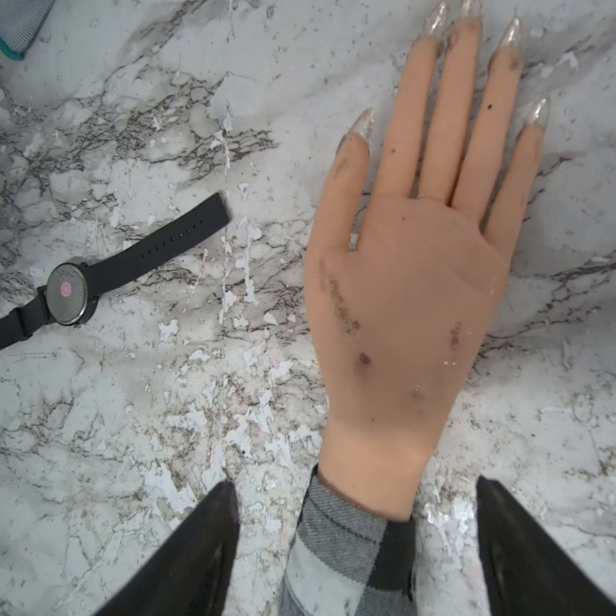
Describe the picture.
A mannequin-like hand with silvery nail tips and a checked grey and white cuff lies on a worn marble-patterned surface beside a black watch, with two dark gripper fingers at the bottom and a bit of grey-blue fabric in the top left corner.
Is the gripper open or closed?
The gripper is open.
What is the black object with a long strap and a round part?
It looks like a wristwatch or smartwatch.
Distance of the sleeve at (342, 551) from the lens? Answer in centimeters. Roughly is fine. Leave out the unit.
14
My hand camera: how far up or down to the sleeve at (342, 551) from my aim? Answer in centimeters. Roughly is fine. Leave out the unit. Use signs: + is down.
5
